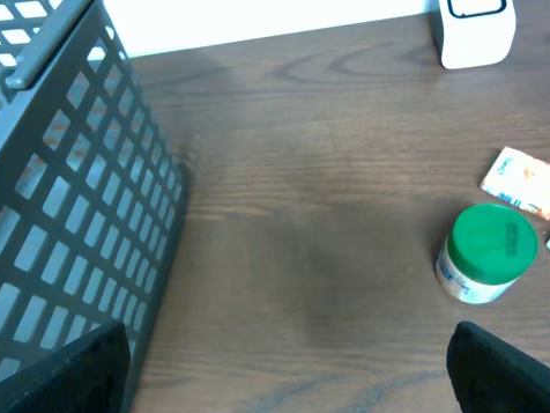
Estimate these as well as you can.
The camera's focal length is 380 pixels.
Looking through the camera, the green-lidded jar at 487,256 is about 30.4 cm away.
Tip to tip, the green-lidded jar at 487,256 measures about 9.5 cm.
